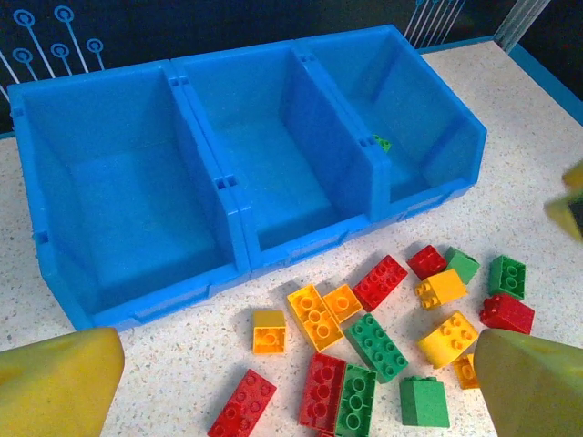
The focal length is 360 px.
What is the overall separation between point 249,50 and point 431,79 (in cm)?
22.9

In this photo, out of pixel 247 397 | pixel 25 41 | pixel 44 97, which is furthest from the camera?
pixel 25 41

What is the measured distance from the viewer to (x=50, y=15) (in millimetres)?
367

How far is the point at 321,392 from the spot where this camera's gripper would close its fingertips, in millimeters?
273

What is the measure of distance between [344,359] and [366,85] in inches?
15.50

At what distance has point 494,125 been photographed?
0.587 metres

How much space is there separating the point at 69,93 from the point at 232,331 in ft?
0.947

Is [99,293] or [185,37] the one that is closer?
[99,293]

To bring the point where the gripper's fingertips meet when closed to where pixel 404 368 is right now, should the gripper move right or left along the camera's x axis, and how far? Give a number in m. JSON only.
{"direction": "right", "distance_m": 0.111}

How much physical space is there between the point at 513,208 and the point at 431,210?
131 millimetres

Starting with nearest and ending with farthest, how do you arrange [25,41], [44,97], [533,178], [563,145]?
[44,97] → [25,41] → [533,178] → [563,145]

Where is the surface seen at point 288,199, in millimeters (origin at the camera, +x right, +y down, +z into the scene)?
(-4, -23, 447)

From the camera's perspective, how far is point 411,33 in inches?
25.00

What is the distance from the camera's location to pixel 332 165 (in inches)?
16.81

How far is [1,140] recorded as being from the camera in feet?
1.400

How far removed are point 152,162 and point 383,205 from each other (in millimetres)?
284

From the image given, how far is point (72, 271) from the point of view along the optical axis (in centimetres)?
28.7

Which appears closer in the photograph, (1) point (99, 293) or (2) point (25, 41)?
(1) point (99, 293)

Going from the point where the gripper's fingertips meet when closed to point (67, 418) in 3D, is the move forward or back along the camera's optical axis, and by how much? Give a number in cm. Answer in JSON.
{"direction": "back", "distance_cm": 2.0}

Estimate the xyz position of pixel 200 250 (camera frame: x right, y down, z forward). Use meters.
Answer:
(-0.101, 0.037, 0.395)

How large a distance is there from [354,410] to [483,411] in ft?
0.467

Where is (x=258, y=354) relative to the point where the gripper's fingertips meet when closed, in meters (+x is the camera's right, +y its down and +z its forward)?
(-0.035, 0.103, 0.261)

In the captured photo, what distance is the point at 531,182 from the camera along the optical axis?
0.535 meters

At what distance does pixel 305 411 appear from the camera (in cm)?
32.2

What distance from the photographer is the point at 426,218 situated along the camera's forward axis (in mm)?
471

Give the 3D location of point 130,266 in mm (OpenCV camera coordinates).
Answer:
(-170, 51, 374)

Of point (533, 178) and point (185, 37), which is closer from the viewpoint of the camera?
point (185, 37)
